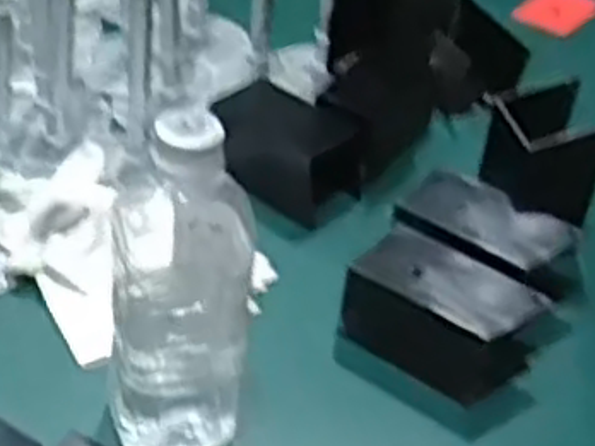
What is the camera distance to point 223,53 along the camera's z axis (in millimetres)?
919

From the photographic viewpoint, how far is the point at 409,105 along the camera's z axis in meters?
0.80

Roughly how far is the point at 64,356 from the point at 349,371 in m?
0.17

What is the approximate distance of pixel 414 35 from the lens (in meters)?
0.77

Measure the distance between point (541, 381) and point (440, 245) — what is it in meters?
0.10

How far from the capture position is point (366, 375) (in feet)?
2.12

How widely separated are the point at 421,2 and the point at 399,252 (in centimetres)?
20.7

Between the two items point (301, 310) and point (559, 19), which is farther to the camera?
point (559, 19)

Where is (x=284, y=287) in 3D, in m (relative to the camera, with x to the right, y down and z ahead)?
(-0.008, 0.042, 0.693)

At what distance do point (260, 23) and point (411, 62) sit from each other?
12.5 centimetres

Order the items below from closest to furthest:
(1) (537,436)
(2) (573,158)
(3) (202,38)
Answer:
(1) (537,436) < (2) (573,158) < (3) (202,38)

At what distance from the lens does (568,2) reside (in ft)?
3.37

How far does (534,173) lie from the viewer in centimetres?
69.0

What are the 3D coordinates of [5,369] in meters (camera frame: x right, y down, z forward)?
(-0.170, 0.086, 0.615)

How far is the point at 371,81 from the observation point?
784 millimetres

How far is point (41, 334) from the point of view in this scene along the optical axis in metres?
0.63

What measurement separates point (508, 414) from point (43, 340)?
0.28 m

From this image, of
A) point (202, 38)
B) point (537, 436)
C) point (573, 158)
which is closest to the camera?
point (537, 436)

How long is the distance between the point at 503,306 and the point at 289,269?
0.15 metres

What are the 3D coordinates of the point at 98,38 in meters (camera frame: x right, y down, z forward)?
(-0.168, -0.156, 0.909)

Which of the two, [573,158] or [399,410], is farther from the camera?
[573,158]

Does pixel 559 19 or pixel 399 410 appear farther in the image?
pixel 559 19

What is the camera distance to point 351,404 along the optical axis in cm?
62.7
